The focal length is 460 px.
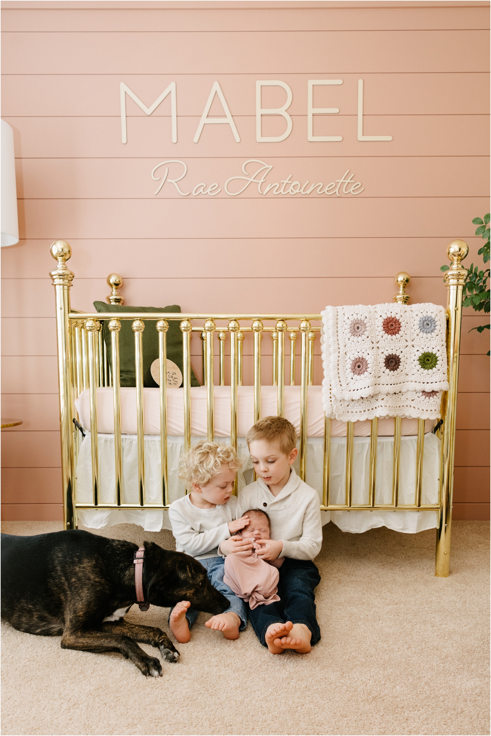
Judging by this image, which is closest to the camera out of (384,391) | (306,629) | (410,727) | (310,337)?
(410,727)

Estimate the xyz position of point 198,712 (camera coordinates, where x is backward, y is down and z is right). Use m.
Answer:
(-0.89, 0.67, -0.09)

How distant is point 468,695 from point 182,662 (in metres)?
0.60

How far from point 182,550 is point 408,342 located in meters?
0.94

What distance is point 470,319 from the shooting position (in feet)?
6.80

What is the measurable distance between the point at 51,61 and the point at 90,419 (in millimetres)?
1629

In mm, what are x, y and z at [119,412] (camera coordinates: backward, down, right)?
(-1476, 143, -404)

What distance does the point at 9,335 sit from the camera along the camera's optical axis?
2086 millimetres

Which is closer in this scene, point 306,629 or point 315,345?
point 306,629

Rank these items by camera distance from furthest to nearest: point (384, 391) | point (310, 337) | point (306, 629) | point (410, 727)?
1. point (310, 337)
2. point (384, 391)
3. point (306, 629)
4. point (410, 727)

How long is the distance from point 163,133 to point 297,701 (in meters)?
2.09

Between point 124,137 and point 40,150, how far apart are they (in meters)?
0.38

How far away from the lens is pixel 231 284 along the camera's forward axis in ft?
6.89

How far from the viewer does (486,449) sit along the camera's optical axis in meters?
2.12

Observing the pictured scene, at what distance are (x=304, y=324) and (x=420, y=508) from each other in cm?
71

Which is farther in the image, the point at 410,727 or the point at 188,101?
the point at 188,101

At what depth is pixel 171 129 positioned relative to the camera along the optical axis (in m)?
2.04

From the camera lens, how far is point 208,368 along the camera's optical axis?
1482 mm

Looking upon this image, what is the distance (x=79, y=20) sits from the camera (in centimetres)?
200

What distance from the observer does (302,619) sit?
43.9 inches

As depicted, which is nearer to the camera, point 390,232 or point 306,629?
point 306,629

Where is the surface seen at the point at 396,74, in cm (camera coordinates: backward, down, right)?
(-202, -129, 66)

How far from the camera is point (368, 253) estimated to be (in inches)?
82.0
